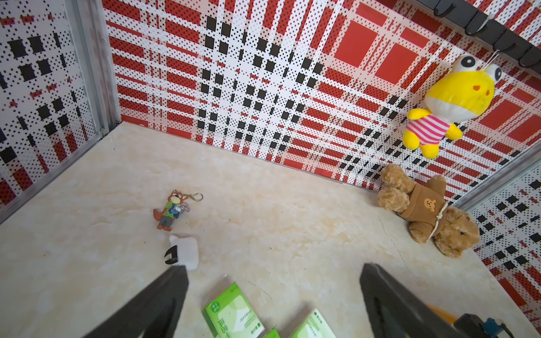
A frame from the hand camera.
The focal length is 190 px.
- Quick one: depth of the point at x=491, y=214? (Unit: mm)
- Somewhere near 664 millimetres.
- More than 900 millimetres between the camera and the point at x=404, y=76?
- Nope.
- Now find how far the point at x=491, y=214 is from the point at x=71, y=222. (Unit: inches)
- That's roughly 45 inches.
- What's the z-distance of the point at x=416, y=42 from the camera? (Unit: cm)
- The camera is 43 centimetres from the point at x=416, y=42.
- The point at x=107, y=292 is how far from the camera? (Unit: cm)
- Somewhere near 26 centimetres.
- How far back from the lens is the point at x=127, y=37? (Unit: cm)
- Looks like 41 centimetres.
